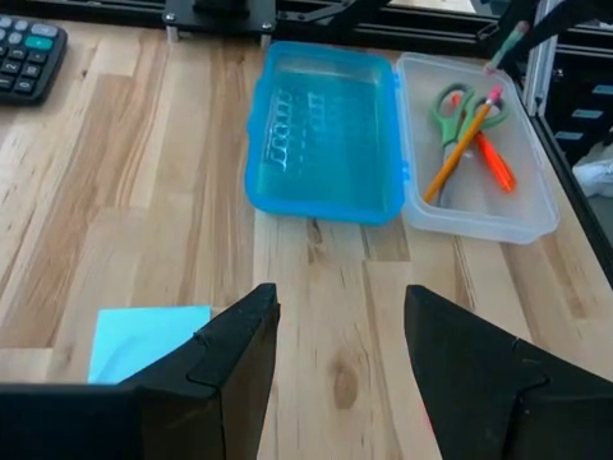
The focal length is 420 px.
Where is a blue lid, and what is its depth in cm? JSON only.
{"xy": [323, 170], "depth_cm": 39.5}
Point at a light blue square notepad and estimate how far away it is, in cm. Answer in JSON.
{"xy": [138, 332], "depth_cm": 28.5}
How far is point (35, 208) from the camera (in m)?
0.337
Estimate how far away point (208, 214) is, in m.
0.356
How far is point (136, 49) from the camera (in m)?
0.466
